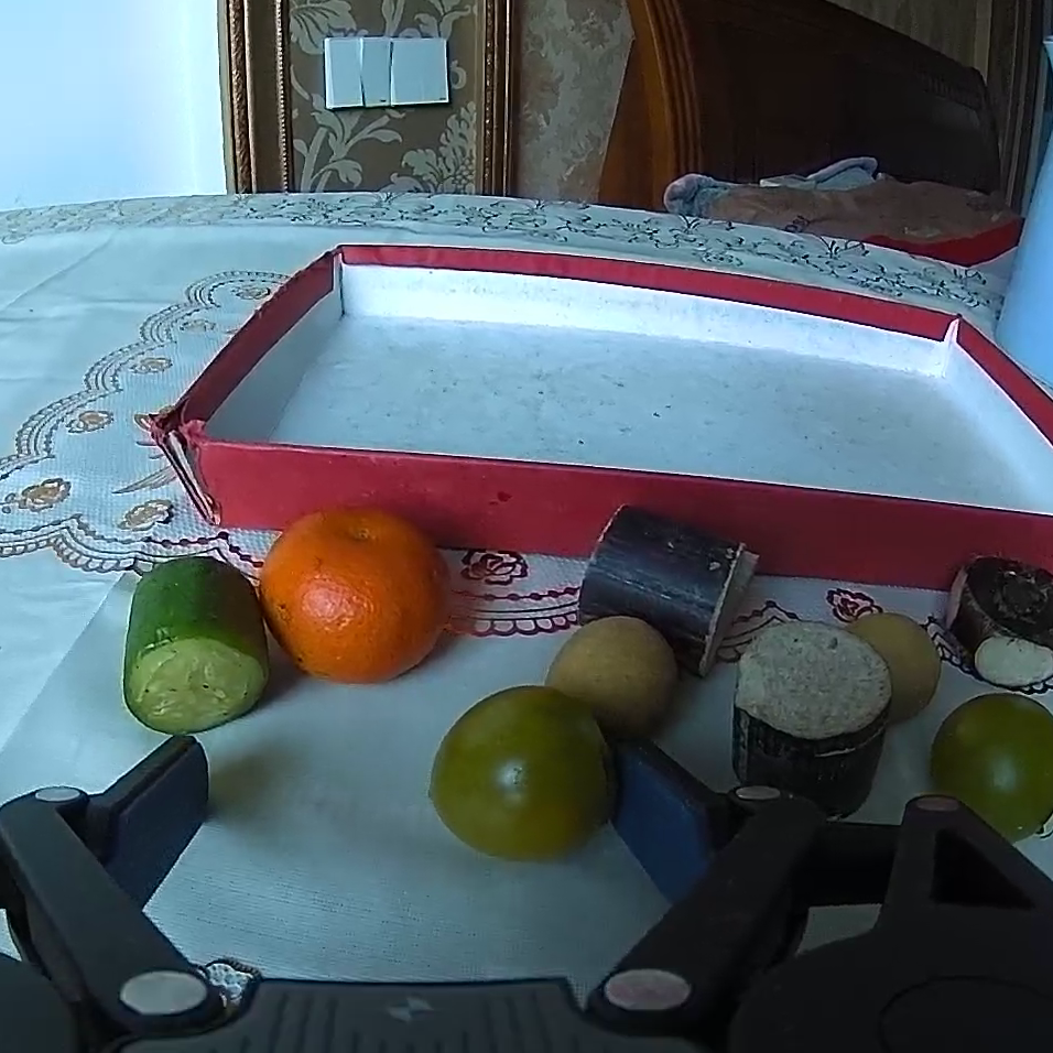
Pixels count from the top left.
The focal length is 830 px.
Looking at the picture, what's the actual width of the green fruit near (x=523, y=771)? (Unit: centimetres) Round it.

approx. 3cm

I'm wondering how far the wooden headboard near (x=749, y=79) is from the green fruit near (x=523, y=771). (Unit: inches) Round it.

approx. 57in

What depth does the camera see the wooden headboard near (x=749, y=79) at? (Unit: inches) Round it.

approx. 46in

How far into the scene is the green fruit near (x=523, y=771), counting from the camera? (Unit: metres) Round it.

approx. 0.14m

